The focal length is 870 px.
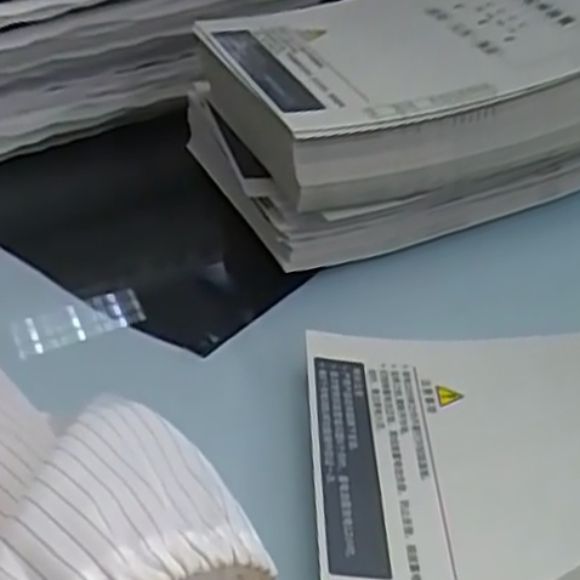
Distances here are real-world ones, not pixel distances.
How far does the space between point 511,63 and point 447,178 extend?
6.1cm

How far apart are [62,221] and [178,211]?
0.07 metres

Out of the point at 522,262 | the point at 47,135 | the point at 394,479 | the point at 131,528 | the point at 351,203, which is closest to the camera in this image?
the point at 131,528

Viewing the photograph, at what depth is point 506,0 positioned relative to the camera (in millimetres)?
444

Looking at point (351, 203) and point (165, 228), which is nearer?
point (351, 203)

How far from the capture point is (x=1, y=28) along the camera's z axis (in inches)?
17.09

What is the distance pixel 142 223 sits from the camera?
0.54 metres

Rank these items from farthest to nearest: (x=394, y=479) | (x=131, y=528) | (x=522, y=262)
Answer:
(x=522, y=262) > (x=394, y=479) > (x=131, y=528)

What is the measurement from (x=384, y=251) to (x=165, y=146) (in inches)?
6.90

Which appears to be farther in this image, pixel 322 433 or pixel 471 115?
pixel 471 115

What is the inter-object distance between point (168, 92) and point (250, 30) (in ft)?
0.29

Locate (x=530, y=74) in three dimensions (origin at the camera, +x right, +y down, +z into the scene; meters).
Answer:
(0.105, -0.094, 0.385)

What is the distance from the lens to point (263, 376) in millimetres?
368

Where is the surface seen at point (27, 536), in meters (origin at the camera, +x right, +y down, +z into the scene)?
(-0.061, 0.057, 0.197)

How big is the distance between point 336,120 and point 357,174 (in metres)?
0.02

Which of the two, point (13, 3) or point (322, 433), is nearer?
point (322, 433)

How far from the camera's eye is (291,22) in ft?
1.45

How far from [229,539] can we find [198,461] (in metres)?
0.03

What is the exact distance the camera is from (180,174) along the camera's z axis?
1.741 ft

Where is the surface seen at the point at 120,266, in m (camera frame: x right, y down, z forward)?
(-0.107, -0.015, 0.547)

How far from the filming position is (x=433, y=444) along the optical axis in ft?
1.03

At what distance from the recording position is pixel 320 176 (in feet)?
1.17

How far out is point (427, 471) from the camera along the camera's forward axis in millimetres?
300
